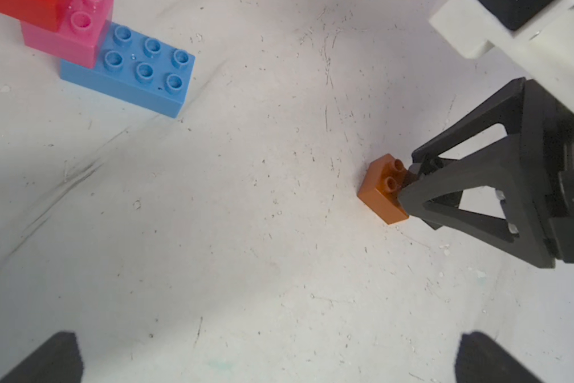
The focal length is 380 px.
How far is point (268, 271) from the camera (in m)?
0.219
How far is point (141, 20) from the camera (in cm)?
23.9
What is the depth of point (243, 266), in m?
0.213
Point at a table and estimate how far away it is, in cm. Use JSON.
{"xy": [209, 274], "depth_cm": 20.3}
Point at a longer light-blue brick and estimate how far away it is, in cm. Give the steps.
Location: (137, 78)
Opposite edges: (117, 98), (139, 33)
Span in the image = √((139 − 117)² + (98 − 33)²) = 69 px
Real span ≈ 3.6 cm
Distance = focal length × real span ÷ span in the image = 380 × 3.6 ÷ 69 = 19.8 cm
